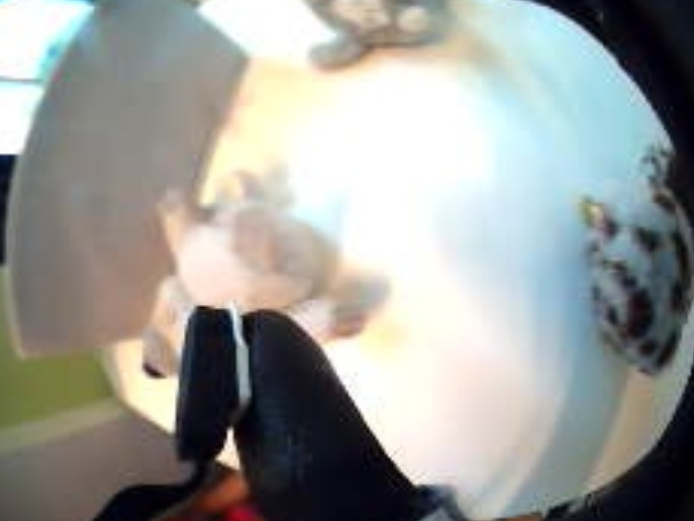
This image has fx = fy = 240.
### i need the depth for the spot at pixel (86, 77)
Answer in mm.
66 mm

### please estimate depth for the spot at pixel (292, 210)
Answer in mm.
161 mm

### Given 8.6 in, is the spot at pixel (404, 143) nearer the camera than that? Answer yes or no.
yes

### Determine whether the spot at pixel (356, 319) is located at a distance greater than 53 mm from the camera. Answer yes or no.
yes

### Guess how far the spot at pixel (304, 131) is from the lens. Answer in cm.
16.1 cm

